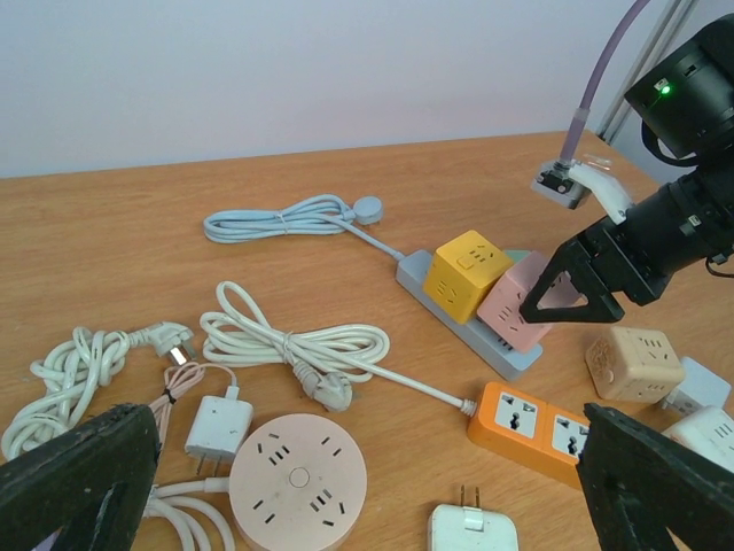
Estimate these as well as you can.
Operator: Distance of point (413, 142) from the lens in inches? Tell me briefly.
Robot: The depth is 29.1 inches.
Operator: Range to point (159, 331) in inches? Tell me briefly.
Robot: Point (159, 331) sits about 15.5 inches away.
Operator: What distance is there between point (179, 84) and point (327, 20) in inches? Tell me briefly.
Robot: Around 7.9 inches.
